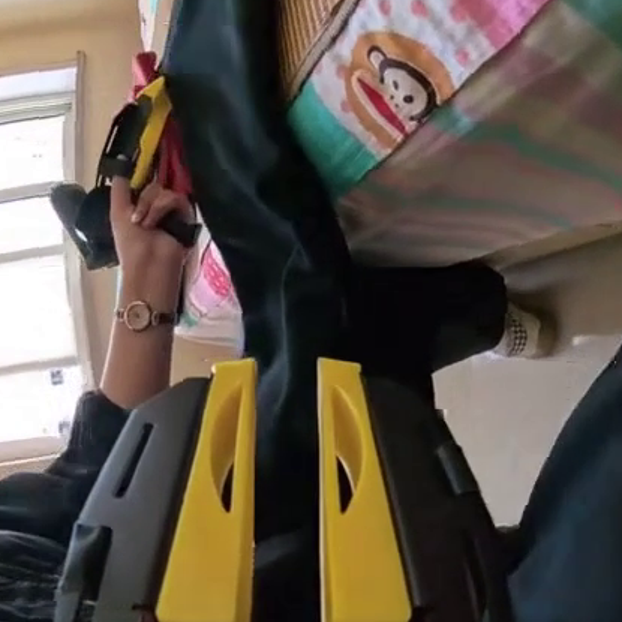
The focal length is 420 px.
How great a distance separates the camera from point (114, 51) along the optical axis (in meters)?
1.637

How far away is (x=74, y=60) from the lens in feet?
5.123

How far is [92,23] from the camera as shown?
5.232 feet

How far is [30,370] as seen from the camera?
1491 millimetres

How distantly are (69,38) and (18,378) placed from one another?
5.177ft

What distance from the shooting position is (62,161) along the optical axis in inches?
67.47

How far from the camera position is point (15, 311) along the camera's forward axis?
1.515 meters

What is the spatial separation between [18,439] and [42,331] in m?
0.470

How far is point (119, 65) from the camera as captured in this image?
1.644m

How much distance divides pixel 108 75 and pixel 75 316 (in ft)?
3.613

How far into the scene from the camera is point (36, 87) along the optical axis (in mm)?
1581

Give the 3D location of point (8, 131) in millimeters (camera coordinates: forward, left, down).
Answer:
(1625, 1422, -931)

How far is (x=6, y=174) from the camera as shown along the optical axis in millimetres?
1602

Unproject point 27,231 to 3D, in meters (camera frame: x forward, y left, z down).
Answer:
(1.585, 1.229, -0.392)

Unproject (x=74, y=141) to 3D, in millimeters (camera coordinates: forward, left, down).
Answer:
(1556, 982, -755)

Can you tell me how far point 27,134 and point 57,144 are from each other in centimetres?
17.2
